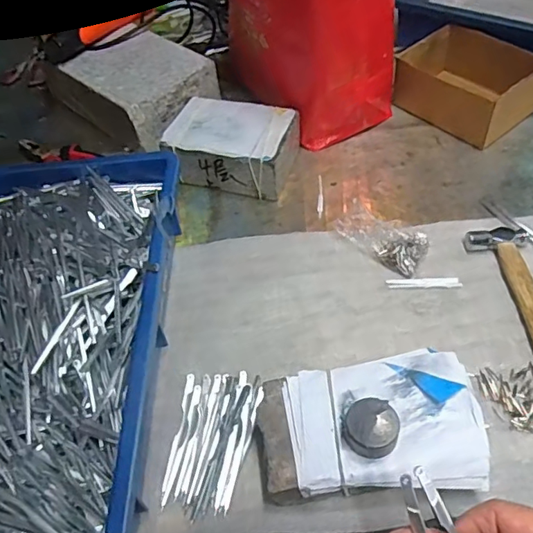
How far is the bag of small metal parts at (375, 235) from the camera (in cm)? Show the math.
Edge pixels: (334, 221), (418, 266)
Actual size ≈ 10.1 cm
Apparent size = √((418 - 334)² + (266 - 221)²) = 95 px
Focal length ≈ 510 px
Depth = focal length · actual size / apparent size = 510 · 10.1 / 95 = 54.2 cm
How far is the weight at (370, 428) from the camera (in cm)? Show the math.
Edge pixels: (370, 397), (370, 459)
Actual size ≈ 4.6 cm
Apparent size = 459 - 397 = 62 px
Depth = focal length · actual size / apparent size = 510 · 4.6 / 62 = 37.8 cm
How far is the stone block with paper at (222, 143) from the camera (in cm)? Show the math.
Edge pixels: (162, 135), (296, 156)
Actual size ≈ 16.8 cm
Apparent size = √((296 - 162)² + (156 - 135)²) = 136 px
Depth = focal length · actual size / apparent size = 510 · 16.8 / 136 = 63.0 cm
